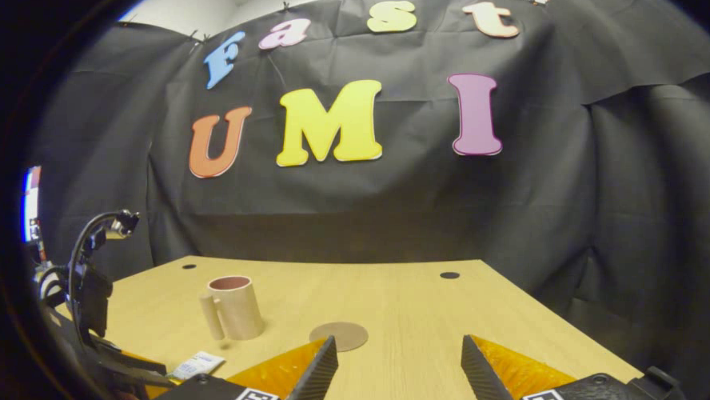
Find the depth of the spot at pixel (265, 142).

about 878 millimetres

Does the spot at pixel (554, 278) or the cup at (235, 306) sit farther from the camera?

the spot at pixel (554, 278)

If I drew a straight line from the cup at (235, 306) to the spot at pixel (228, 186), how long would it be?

about 697 millimetres

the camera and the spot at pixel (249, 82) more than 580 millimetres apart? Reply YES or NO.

YES

